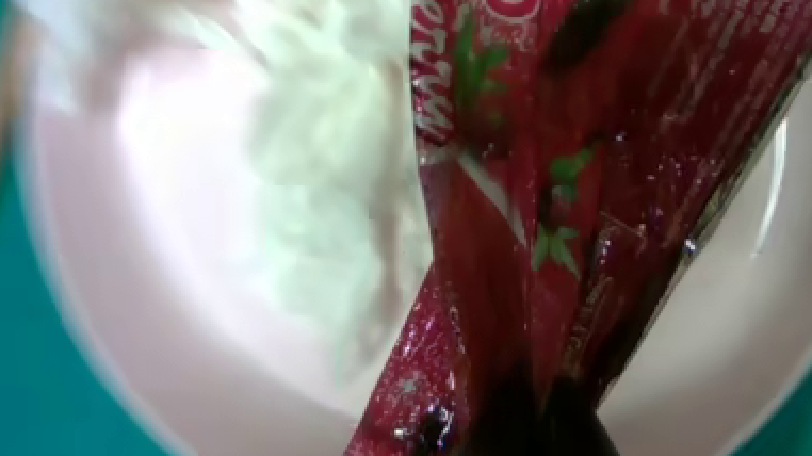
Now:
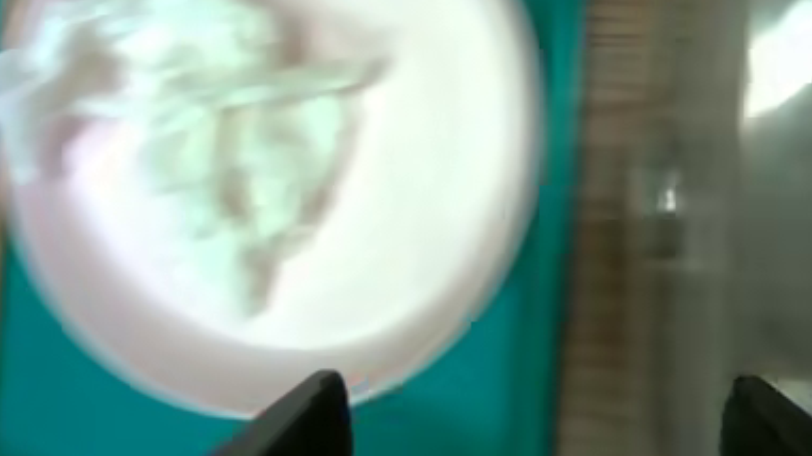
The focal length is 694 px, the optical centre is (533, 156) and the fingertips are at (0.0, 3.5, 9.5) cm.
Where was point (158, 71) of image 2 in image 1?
out of view
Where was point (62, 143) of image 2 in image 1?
[116, 66]
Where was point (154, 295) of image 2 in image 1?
[205, 315]
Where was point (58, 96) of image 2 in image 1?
out of view
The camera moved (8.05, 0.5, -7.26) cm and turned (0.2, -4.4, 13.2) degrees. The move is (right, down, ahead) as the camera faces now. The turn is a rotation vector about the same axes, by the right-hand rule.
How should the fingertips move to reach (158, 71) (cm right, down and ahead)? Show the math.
Same point in image 1: out of view, so can't triangulate
Depth by eye ≈ 23.5 cm
Right of the camera = (x - centre x) × depth / focal length = (158 - 533) × 23.5 / 694 = -12.7 cm
Down from the camera = (y - centre y) × depth / focal length = (71 - 156) × 23.5 / 694 = -2.9 cm
Offset = (right, down, depth) - fingertips = (-12.7, -2.9, 23.5) - (0.0, 3.5, 9.5) = (-12.7, -6.4, 14.0) cm
Between the fingers? no
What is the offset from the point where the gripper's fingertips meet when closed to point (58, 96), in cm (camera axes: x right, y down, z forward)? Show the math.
Same point in image 1: out of view, so can't triangulate
Depth by eye ≈ 23.7 cm
Right of the camera ≈ -16.4 cm
Down from the camera ≈ -2.1 cm
Offset = (right, down, depth) - fingertips = (-16.4, -2.1, 23.7) - (0.0, 3.5, 9.5) = (-16.4, -5.6, 14.2) cm
Between the fingers? no
